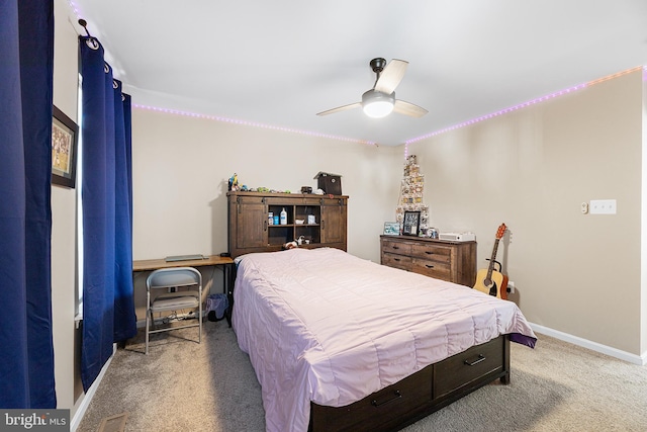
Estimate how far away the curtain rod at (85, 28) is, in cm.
166.7
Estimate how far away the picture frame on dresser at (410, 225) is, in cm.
429.1
